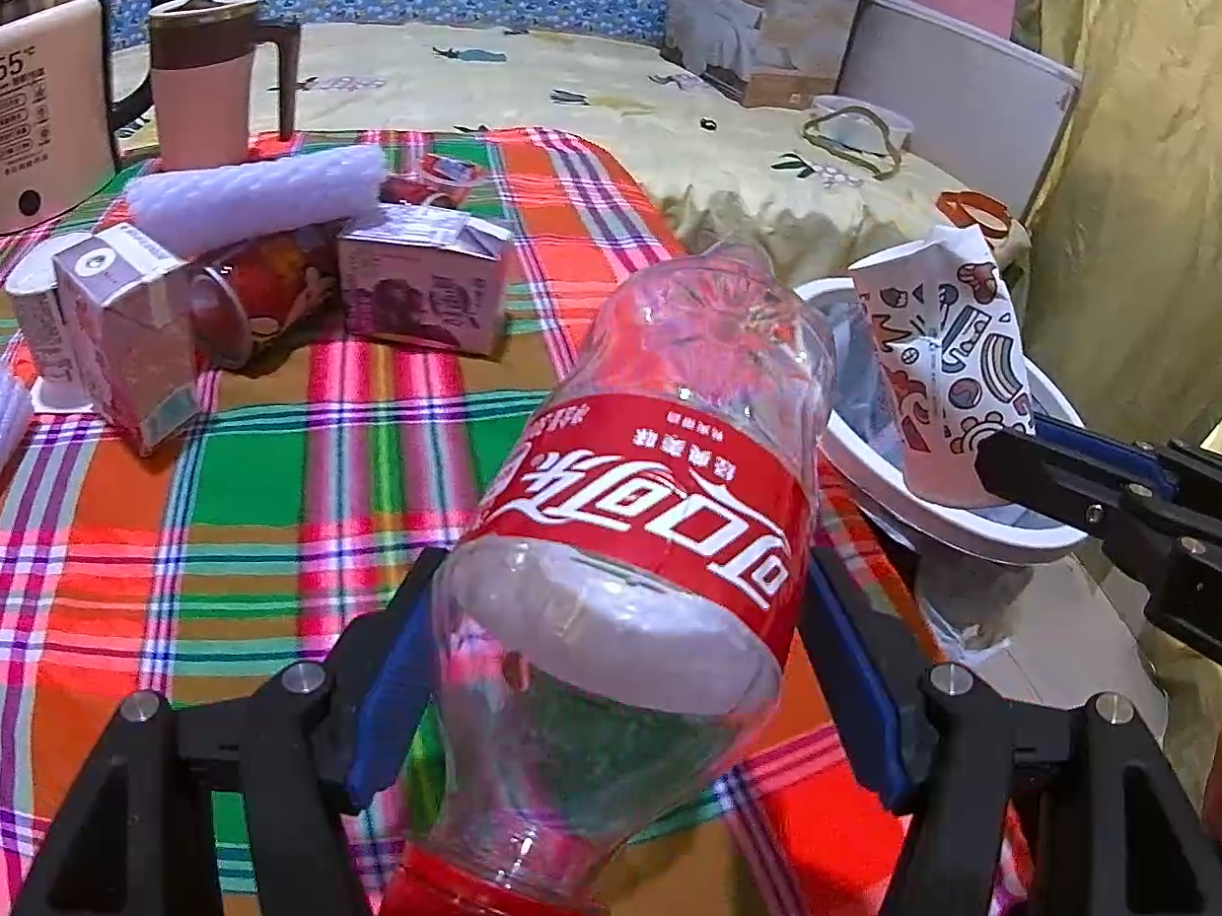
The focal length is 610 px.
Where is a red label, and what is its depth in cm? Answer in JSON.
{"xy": [641, 482], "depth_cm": 8.9}
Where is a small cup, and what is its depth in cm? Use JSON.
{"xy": [202, 36], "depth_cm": 27.4}
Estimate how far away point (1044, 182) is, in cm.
93.6
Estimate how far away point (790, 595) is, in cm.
9.1
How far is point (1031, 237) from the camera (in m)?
0.992
